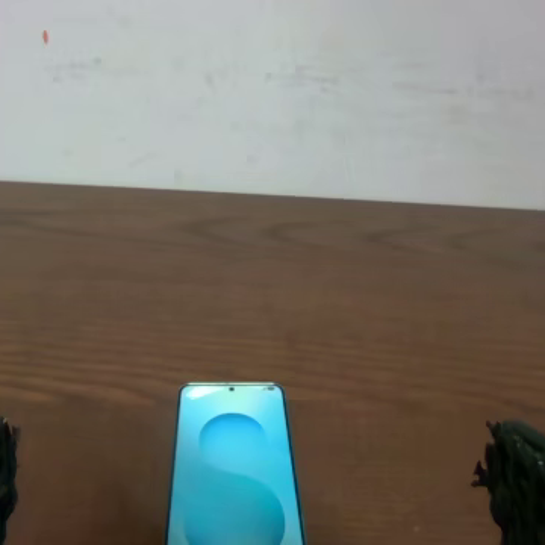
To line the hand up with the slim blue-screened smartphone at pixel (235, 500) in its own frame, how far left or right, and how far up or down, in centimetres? left 0.7cm, then down 14.9cm
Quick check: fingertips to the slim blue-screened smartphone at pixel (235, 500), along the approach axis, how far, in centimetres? roughly 10.8cm
